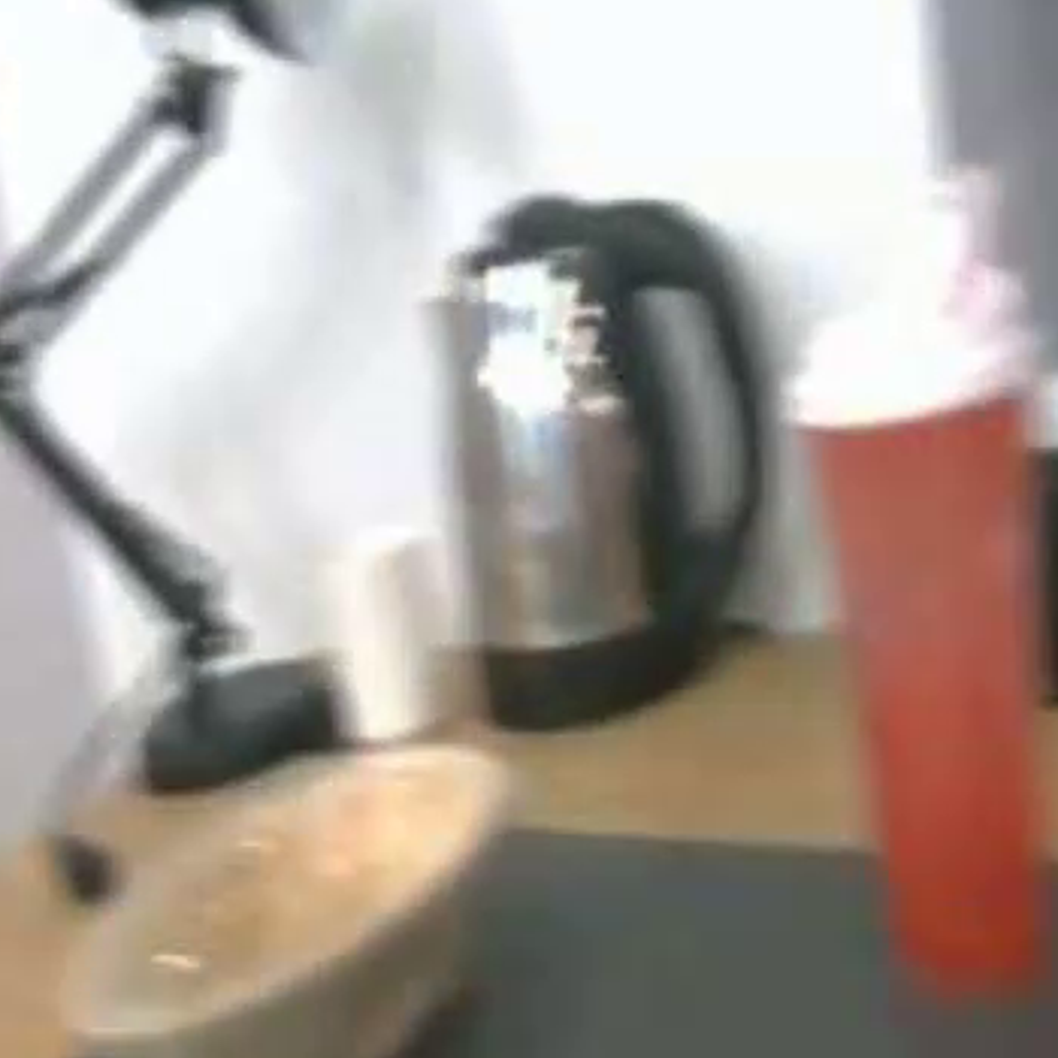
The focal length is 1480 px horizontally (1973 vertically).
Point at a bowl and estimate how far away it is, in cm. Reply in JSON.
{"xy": [361, 932], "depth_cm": 54.8}
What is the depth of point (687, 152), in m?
0.929
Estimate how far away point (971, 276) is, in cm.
52.4
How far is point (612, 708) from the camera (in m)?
0.910
